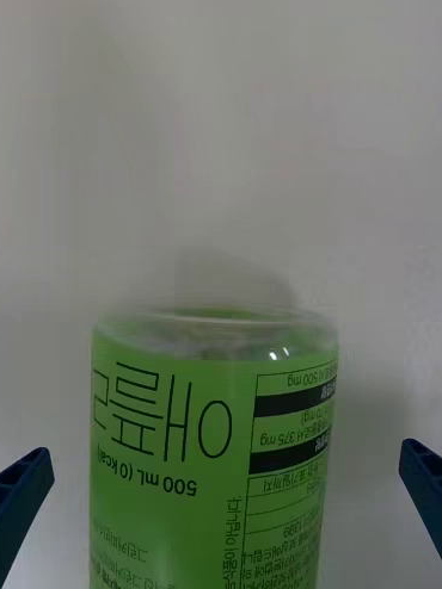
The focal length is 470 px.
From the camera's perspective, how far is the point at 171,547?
97 millimetres

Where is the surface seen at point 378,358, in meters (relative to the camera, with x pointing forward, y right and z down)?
(0.147, 0.050, 0.020)

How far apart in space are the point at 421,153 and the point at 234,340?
94 millimetres

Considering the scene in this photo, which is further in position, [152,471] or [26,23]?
[26,23]

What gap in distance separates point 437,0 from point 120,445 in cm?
15.8

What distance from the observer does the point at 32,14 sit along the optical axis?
0.521 feet

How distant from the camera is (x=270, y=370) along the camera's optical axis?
96 mm

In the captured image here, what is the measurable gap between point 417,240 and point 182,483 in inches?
4.04

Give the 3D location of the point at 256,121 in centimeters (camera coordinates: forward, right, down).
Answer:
(15.3, 1.1, -5.5)

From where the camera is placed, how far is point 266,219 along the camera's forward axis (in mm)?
152

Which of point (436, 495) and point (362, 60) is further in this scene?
point (362, 60)

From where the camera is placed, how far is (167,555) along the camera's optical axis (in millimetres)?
97

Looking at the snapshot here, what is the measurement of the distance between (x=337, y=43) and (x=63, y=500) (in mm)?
179

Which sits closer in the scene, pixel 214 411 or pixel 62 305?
pixel 214 411

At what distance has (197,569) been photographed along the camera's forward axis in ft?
0.315

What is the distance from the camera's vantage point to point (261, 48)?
6.01 inches

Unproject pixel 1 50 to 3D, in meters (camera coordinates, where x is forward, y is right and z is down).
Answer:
(0.160, -0.072, -0.080)

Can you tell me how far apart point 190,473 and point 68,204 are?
10.4 centimetres

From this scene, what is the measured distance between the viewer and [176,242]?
0.511ft

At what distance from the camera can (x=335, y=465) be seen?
0.488 feet

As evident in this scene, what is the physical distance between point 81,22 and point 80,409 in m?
0.129
